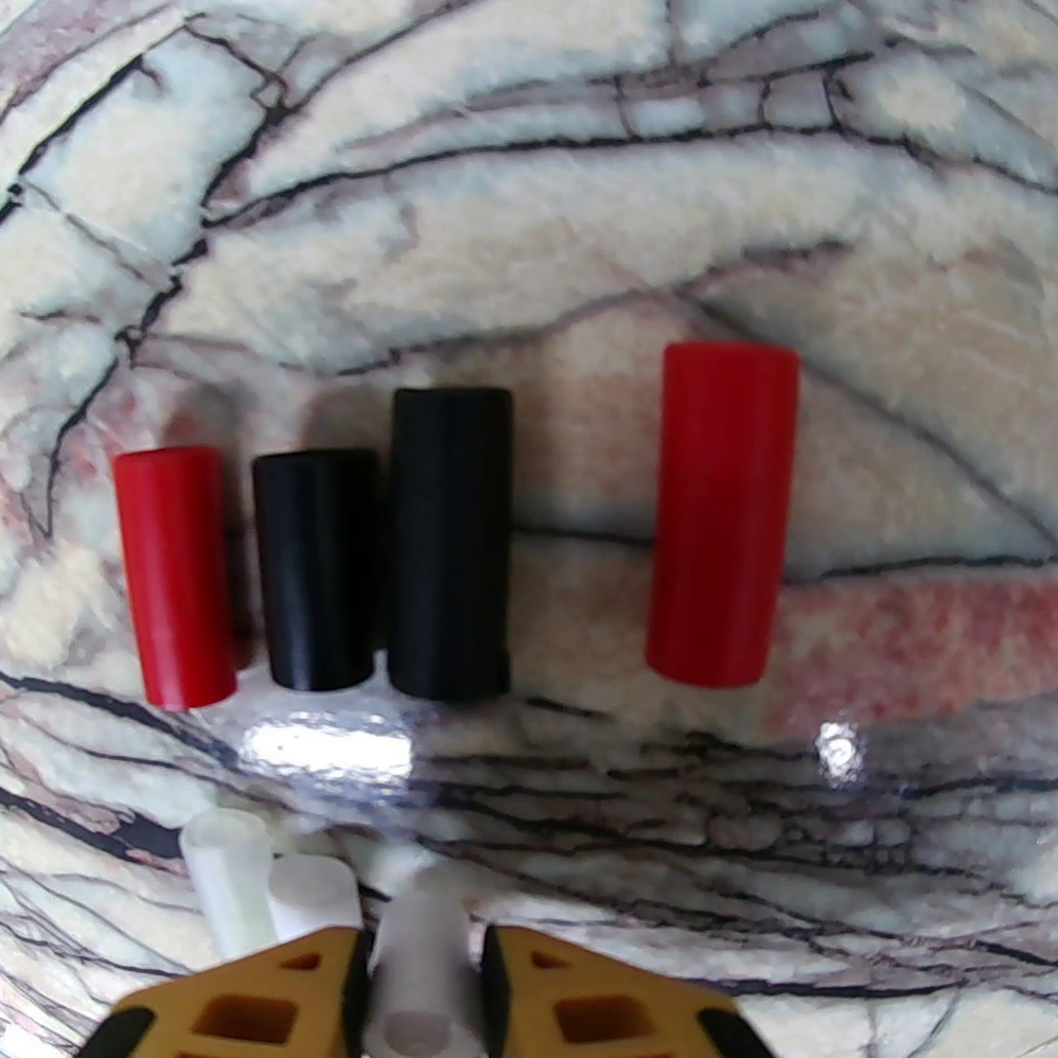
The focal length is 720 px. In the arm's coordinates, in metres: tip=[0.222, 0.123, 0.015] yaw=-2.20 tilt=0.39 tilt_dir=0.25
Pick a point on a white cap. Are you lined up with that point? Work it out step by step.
White cap: pixel (311, 893)
Going straight down, the gripper lands at: (447, 902)
Error right in the image ≈ -0.024 m
Error up in the image ≈ -0.009 m
Image right, in the arm's axes = (cos(yaw), sin(yaw)) = (cos(-2.20), sin(-2.20)) = (-0.589, -0.808)
Image up, in the arm's axes = (-sin(yaw), cos(yaw)) = (0.808, -0.589)
Move = error right × image right + error up × image up = -0.024 × (-0.589, -0.808) + (-0.009) × (0.808, -0.589) = (0.007, 0.025) m
Goal = tip + move = (0.222, 0.123) + (0.007, 0.025) = (0.229, 0.148) m
Length of the move = √(0.007² + 0.025²) = 0.026 m
Lined up (within 0.02 m)? 0.026 ≥ 0.02, so no
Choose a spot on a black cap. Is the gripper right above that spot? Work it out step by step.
Black cap: pixel (452, 437)
Going straight down, the gripper lands at: (447, 902)
Error right in the image ≈ -0.002 m
Error up in the image ≈ 0.062 m
Image right, in the arm's axes = (cos(yaw), sin(yaw)) = (cos(-2.20), sin(-2.20)) = (-0.589, -0.808)
Image up, in the arm's axes = (-sin(yaw), cos(yaw)) = (0.808, -0.589)
Move = error right × image right + error up × image up = -0.002 × (-0.589, -0.808) + 0.062 × (0.808, -0.589) = (0.051, -0.035) m
Goal = tip + move = (0.222, 0.123) + (0.051, -0.035) = (0.273, 0.088) m
Length of the move = √(0.051² + (-0.035)²) = 0.062 m
Lined up (within 0.02 m)? 0.062 ≥ 0.02, so no
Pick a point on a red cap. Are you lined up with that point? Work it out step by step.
Red cap: pixel (730, 395)
Going straight down, the gripper lands at: (447, 902)
Error right in the image ≈ 0.030 m
Error up in the image ≈ 0.068 m
Image right, in the arm's axes = (cos(yaw), sin(yaw)) = (cos(-2.20), sin(-2.20)) = (-0.589, -0.808)
Image up, in the arm's axes = (-sin(yaw), cos(yaw)) = (0.808, -0.589)
Move = error right × image right + error up × image up = 0.030 × (-0.589, -0.808) + 0.068 × (0.808, -0.589) = (0.037, -0.064) m
Goal = tip + move = (0.222, 0.123) + (0.037, -0.064) = (0.259, 0.059) m
Length of the move = √(0.037² + (-0.064)²) = 0.074 m
Lined up (within 0.02 m)? 0.074 ≥ 0.02, so no
